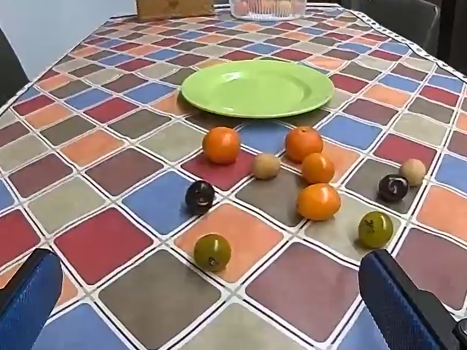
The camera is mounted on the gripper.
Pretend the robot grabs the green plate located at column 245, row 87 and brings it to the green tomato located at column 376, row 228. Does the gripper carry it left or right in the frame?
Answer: right
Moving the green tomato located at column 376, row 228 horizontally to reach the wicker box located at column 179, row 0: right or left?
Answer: left
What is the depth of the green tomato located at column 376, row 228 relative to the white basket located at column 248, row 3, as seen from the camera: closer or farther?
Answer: closer
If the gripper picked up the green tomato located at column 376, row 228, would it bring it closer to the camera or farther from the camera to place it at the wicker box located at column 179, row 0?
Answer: farther
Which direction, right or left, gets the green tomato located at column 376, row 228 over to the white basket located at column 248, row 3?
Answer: left
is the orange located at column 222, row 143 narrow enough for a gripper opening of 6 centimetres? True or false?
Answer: True.
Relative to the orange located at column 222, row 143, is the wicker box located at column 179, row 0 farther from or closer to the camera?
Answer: farther
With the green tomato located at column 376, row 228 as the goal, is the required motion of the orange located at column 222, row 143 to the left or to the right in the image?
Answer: right
